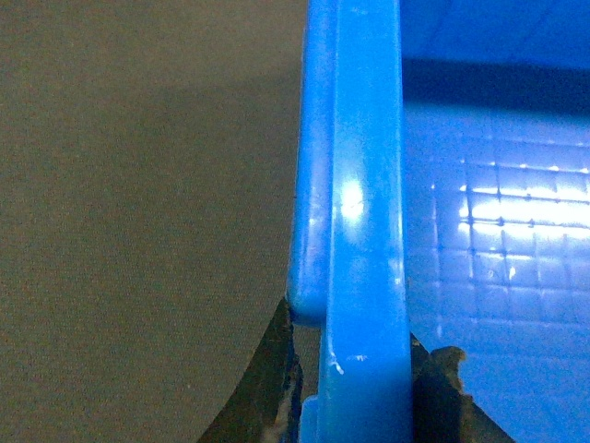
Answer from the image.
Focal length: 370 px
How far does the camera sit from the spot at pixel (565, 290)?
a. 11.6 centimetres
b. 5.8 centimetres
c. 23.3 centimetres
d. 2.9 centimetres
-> c.
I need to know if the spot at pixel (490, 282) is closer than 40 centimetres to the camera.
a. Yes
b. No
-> a.
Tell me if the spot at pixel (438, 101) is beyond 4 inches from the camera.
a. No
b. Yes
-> b.
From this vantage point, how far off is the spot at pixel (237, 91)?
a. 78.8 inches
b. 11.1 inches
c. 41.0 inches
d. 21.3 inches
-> b.
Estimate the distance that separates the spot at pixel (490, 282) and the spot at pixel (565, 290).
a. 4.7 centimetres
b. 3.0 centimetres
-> a.
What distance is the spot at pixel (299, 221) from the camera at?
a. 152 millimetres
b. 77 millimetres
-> b.
